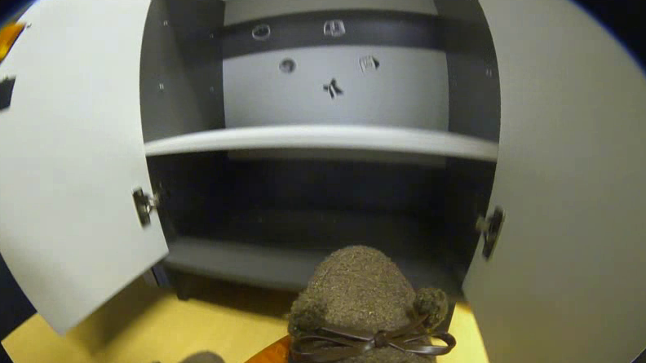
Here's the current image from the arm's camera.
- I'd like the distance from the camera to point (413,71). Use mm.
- Somewhere near 471 mm.
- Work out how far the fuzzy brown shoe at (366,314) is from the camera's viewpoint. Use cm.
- 10.3 cm, roughly.
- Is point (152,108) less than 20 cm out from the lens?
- no
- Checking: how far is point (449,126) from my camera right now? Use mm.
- Somewhere near 474 mm.
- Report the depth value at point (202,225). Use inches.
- Maybe 18.2 in.
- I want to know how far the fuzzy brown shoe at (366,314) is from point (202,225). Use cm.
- It comes to 44.2 cm.
